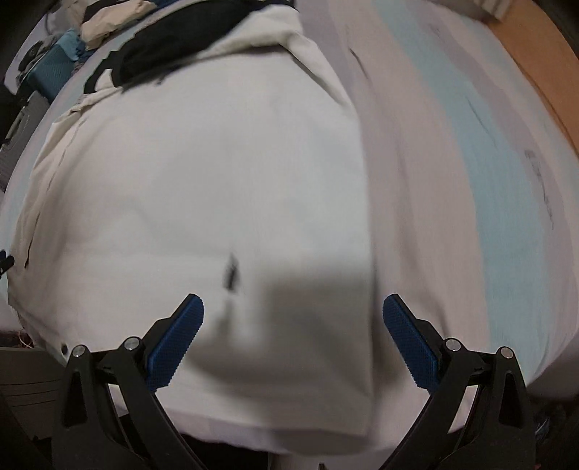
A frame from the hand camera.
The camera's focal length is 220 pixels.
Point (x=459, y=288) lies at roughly 0.157 meters from the camera.
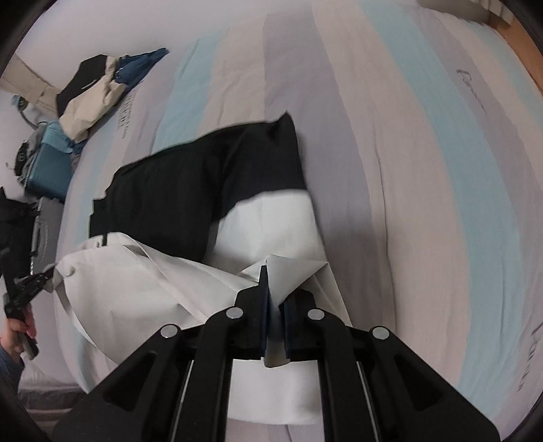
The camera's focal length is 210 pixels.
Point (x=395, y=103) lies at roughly 0.275 meters from the camera.
